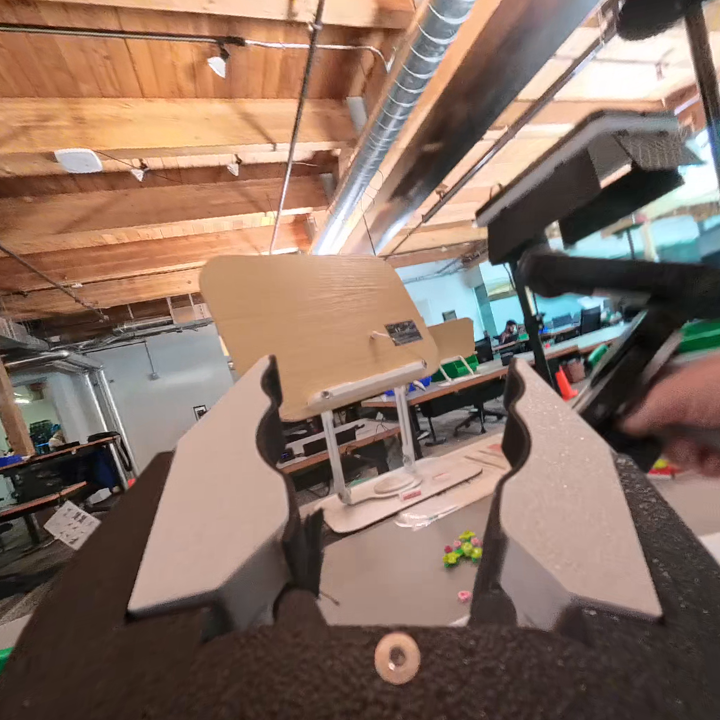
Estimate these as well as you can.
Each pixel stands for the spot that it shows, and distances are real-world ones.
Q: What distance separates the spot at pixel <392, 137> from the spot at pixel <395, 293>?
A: 290 cm.
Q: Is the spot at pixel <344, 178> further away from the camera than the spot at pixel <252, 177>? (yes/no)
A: No.
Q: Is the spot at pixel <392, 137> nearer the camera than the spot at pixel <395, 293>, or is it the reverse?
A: The spot at pixel <395, 293>.
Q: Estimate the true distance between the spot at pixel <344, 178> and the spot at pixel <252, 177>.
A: 144 cm.
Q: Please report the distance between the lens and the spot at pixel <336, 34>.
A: 311 cm.
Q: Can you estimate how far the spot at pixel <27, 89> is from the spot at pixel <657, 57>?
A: 594 cm.
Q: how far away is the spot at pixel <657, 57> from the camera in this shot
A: 431 cm.
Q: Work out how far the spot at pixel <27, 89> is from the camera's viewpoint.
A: 300 cm.
